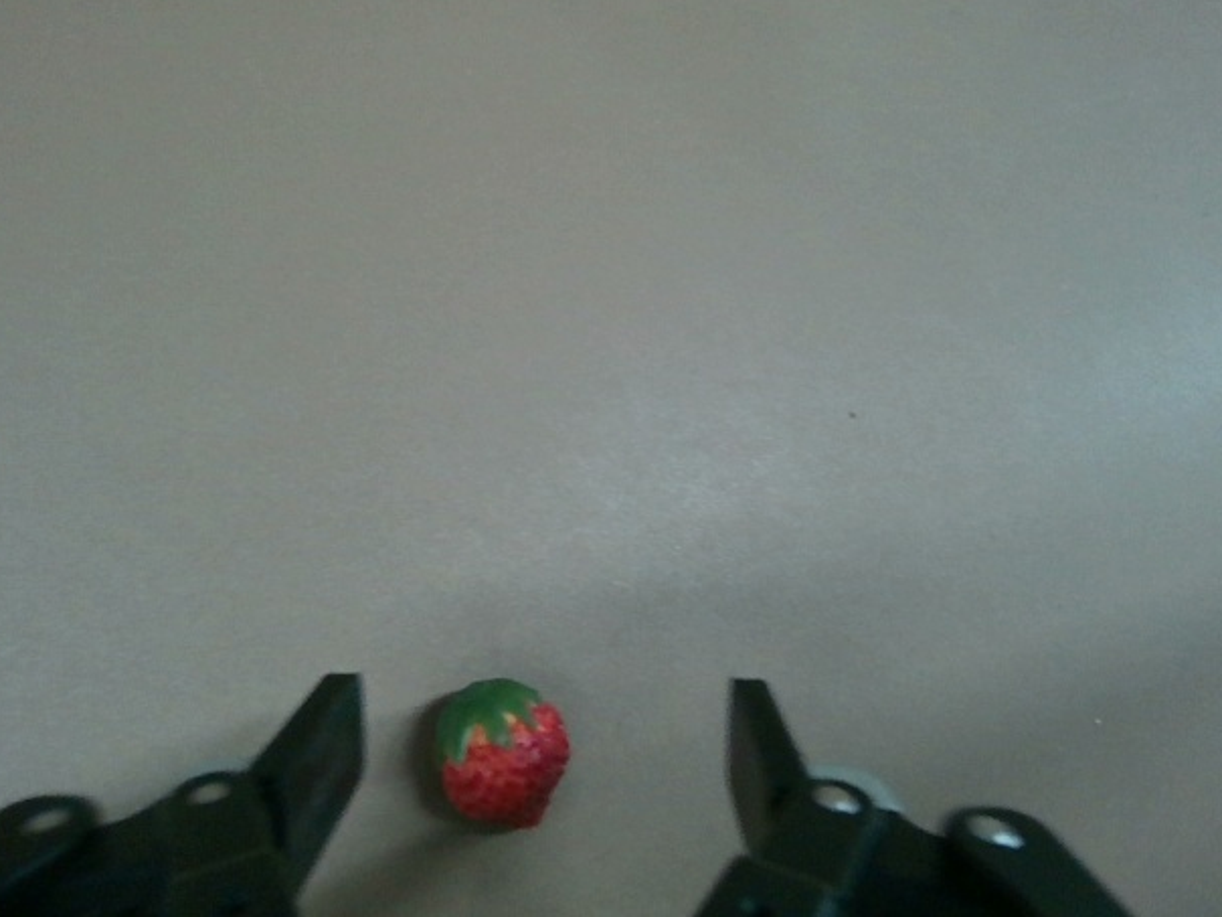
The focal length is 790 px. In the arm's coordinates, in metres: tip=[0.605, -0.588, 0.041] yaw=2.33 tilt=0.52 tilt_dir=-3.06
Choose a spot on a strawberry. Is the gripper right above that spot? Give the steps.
Strawberry: at (500, 735)
Going straight down, the gripper lands at: (527, 733)
Gap right in the picture ≈ -0.006 m
Gap up in the picture ≈ -0.001 m
Picture right, in the arm's axes = (cos(yaw), sin(yaw)) = (cos(2.33), sin(2.33)) = (-0.688, 0.725)
Picture up, in the arm's axes = (-sin(yaw), cos(yaw)) = (-0.725, -0.688)
Move = gap right × picture right + gap up × picture up = -0.006 × (-0.688, 0.725) + (-0.001) × (-0.725, -0.688) = (0.005, -0.004) m
Target = tip + move = (0.605, -0.588) + (0.005, -0.004) = (0.610, -0.592) m
Distance to move = √(0.005² + (-0.004)²) = 0.006 m
Lined up (within 0.02 m)? 0.006 < 0.02, so yes
